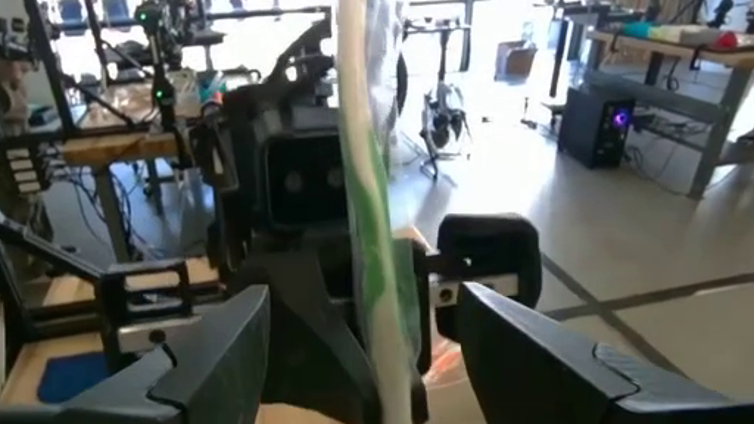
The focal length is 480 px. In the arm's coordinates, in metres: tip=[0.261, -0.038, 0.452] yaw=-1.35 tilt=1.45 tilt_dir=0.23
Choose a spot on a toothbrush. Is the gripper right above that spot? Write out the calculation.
Toothbrush: at (368, 187)
Where the gripper would land: (378, 407)
Gap right in the image ≈ 0.002 m
Gap up in the image ≈ 0.026 m
Image right, in the arm's axes = (cos(yaw), sin(yaw)) = (cos(-1.35), sin(-1.35)) = (0.219, -0.976)
Image up, in the arm's axes = (-sin(yaw), cos(yaw)) = (0.976, 0.219)
Move = gap right * image right + gap up * image up = 0.002 * (0.219, -0.976) + 0.026 * (0.976, 0.219) = (0.026, 0.004) m
New position = tip + move = (0.261, -0.038) + (0.026, 0.004) = (0.287, -0.034) m
Length of the move = sqrt(0.026^2 + 0.004^2) = 0.026 m
Lined up (within 0.02 m)? 0.026 >= 0.02, so no
